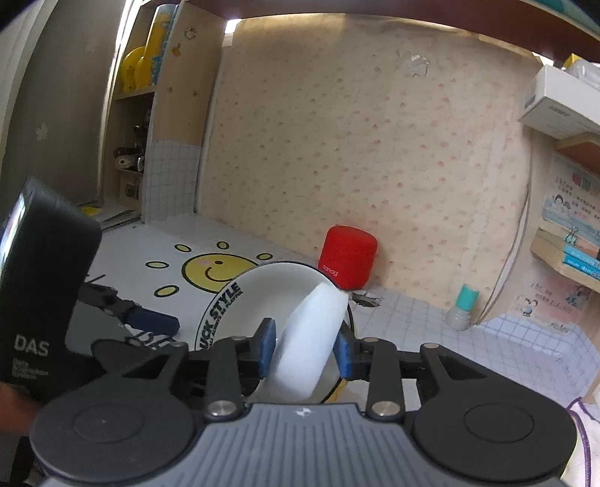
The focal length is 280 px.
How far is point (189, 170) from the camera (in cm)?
52.2
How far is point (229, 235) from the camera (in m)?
0.500
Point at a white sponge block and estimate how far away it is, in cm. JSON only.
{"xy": [305, 344], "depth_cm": 10.3}
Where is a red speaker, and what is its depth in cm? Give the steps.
Pixel: (348, 252)
Edge pixels: (322, 250), (372, 265)
Apparent size = √((372 − 322)² + (265 − 250)²) = 52 px
Physical size ≈ 7.4 cm
Distance from the camera = focal length × physical size / apparent size = 280 × 7.4 / 52 = 39.8 cm
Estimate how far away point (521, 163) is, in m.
0.279
